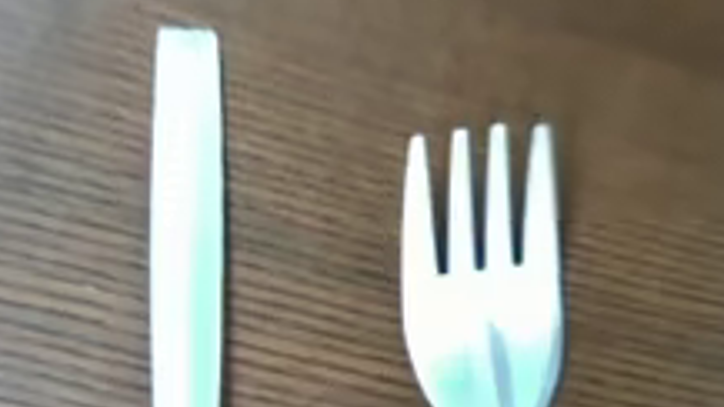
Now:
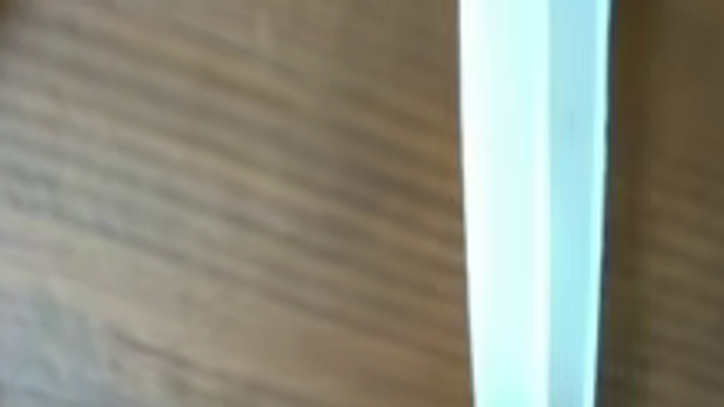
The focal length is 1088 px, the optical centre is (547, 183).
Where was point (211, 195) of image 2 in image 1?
[64, 374]
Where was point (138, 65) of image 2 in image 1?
[19, 309]
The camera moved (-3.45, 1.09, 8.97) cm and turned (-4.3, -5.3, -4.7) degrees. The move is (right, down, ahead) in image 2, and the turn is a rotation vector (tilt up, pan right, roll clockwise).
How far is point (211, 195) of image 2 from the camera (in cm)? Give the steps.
Match in image 1: (64, 374)
Lens distortion: small
Without the rotation = (64, 374) rotated by (4.3, 5.3, 4.7) degrees = (174, 251)
Parallax in y = 251 - 195 = 56 px
Pixels from centre = 251 - 183 = 68 px
Depth = (focal length * move down - pixels from centre * move ahead) / parallax = (1088 * 1.09 - 68 * 8.97) / 56 = (1185.92 - 609.96) / 56 = 575.96 / 56 = 10.3 cm
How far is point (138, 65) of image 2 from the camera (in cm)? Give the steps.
Match in image 1: (19, 309)
Lens distortion: small
Without the rotation = (19, 309) rotated by (4.3, 5.3, 4.7) degrees = (135, 186)
Parallax in y = 186 - 65 = 121 px
Pixels from centre = 186 - 183 = 3 px
Depth = (focal length * move down - pixels from centre * move ahead) / parallax = (1088 * 1.09 - 3 * 8.97) / 121 = (1185.92 - 26.91) / 121 = 1159.01 / 121 = 9.6 cm
